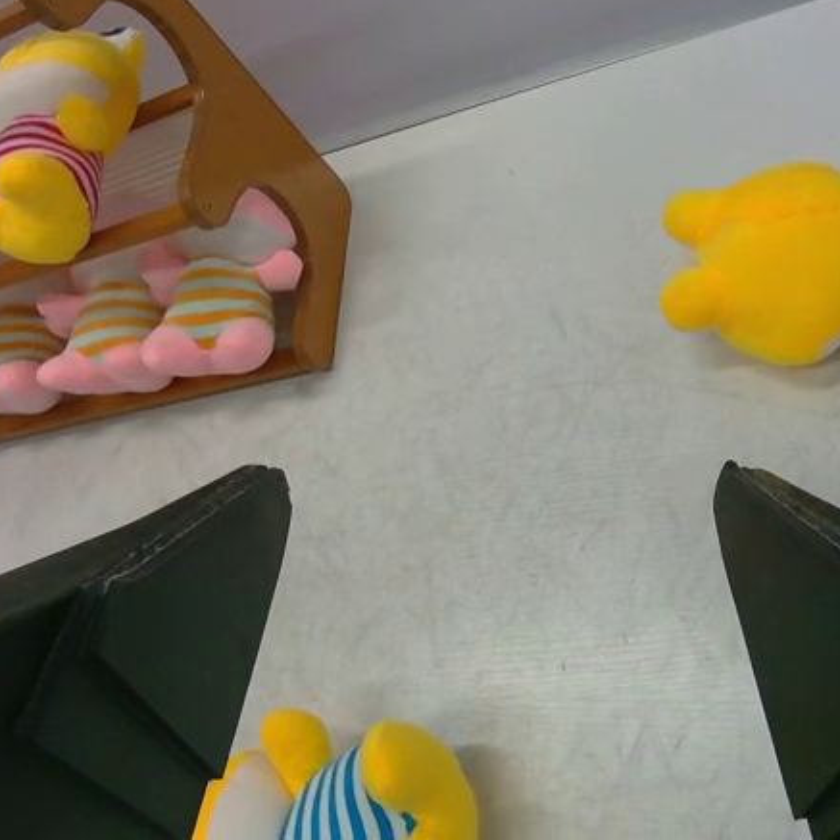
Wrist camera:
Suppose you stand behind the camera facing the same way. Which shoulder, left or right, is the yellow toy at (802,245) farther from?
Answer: left
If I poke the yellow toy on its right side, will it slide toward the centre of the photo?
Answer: yes
